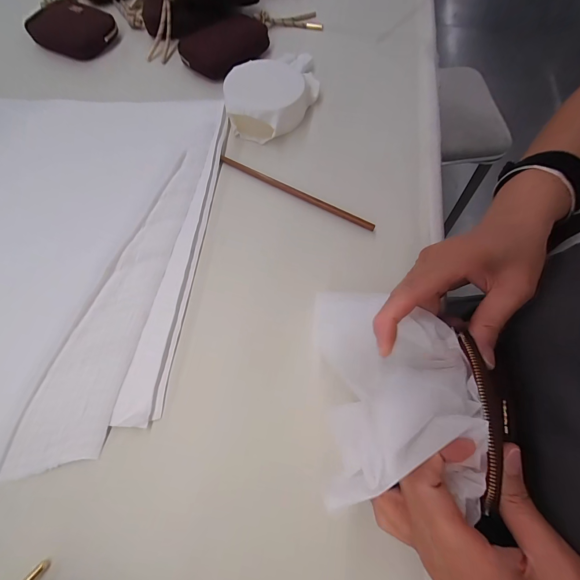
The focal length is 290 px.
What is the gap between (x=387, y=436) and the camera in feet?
0.516

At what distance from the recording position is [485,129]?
723mm

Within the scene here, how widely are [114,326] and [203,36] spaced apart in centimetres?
38.3

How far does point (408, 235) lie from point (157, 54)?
43.2 centimetres

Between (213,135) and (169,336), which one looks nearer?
(169,336)

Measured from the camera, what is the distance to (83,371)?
23.5cm

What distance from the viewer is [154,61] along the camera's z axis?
0.415 meters

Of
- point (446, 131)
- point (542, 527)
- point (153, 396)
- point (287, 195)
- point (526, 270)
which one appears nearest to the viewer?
point (542, 527)

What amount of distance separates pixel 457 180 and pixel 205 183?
1550mm

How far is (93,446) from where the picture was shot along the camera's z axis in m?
0.223

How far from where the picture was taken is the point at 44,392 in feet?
0.752

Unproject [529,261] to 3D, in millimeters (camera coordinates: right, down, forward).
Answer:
(162, -19, 198)

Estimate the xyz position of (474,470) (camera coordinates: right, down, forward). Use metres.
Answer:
(0.107, 0.105, 0.170)

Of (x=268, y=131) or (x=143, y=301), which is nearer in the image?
(x=143, y=301)

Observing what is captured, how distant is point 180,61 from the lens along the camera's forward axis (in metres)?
0.406

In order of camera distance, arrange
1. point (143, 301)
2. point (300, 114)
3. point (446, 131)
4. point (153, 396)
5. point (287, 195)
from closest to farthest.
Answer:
point (153, 396), point (143, 301), point (287, 195), point (300, 114), point (446, 131)

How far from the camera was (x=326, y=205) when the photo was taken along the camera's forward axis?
300mm

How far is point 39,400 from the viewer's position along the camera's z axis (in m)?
0.228

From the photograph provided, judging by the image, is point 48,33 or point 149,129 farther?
point 48,33

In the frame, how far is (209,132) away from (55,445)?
328 millimetres

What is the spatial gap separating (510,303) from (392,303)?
8.5 centimetres

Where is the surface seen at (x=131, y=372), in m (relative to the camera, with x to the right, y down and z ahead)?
(-0.130, 0.068, 0.242)

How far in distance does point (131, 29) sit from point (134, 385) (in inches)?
20.50
